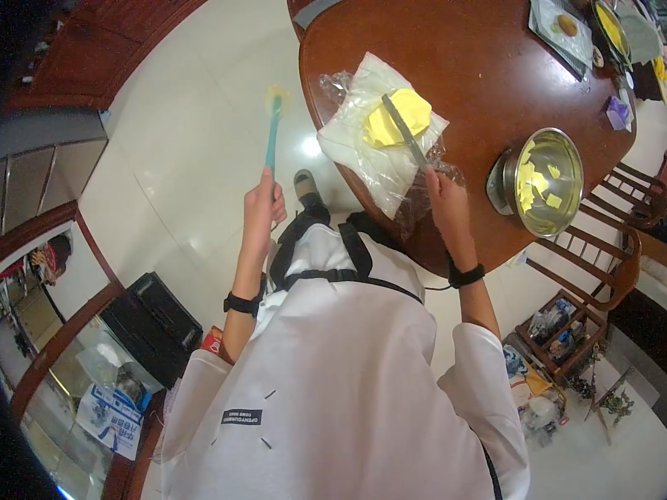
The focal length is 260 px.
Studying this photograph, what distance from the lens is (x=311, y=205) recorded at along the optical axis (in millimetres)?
1212

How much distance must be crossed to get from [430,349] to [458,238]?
19.6 centimetres

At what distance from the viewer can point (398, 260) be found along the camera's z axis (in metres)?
0.496

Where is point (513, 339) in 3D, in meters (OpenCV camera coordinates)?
(1.366, 0.709, 1.528)

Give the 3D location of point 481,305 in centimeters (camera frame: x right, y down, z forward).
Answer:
(25.0, 9.6, 37.8)

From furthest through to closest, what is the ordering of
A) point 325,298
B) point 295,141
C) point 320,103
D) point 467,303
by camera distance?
point 295,141 > point 320,103 > point 467,303 > point 325,298

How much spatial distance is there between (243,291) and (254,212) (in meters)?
0.120

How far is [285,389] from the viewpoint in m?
0.194

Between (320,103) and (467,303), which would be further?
(320,103)

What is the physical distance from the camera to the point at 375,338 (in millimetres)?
262

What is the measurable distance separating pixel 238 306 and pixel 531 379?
1.911 m

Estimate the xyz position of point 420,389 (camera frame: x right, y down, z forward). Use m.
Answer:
(0.080, 0.135, 0.209)

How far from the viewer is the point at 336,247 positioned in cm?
45.0

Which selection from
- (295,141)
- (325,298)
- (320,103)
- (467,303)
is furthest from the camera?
(295,141)

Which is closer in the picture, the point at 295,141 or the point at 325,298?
the point at 325,298

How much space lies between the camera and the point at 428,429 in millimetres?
165

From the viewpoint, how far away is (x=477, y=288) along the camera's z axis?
0.384 meters

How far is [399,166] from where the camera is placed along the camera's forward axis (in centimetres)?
52.7

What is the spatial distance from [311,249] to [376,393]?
30.2 centimetres

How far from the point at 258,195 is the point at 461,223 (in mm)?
345

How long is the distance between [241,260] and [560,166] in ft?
2.458

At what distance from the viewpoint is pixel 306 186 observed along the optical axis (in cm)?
119.8
